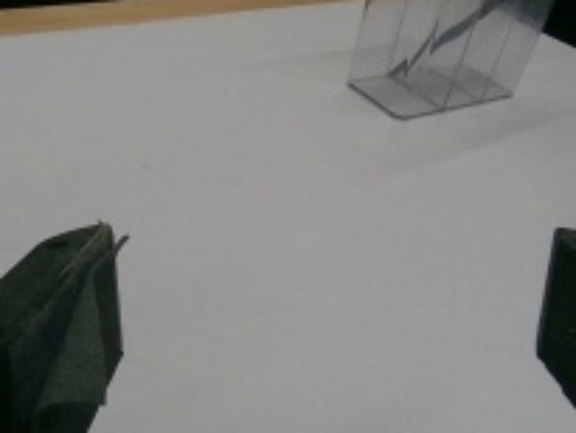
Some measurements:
For the log: distance between the spot at pixel (127, 251) and the organizer at pixel (450, 23)?
Answer:
246 millimetres
For the log: distance between the spot at pixel (181, 355) and the spot at pixel (563, 254)?
Answer:
161 millimetres
For the log: distance between the spot at pixel (470, 40) and the spot at pixel (82, 223)?
Answer:
275 millimetres
For the log: distance between the spot at pixel (212, 378) and the spot at pixel (479, 395)?
Answer:
104 millimetres
depth from camera for the organizer at pixel (450, 23)
Answer:
382 millimetres
Which object, the spot at pixel (212, 378) or the spot at pixel (82, 223), has more distance to the camera?
Answer:
the spot at pixel (82, 223)
